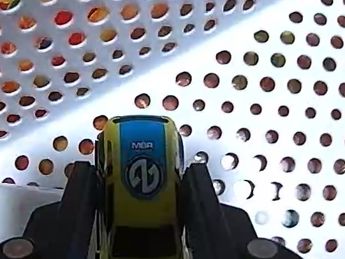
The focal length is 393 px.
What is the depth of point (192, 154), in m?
0.20
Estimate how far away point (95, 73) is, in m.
0.20
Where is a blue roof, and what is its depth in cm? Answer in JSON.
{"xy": [142, 212], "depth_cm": 10.4}
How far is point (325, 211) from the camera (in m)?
0.18
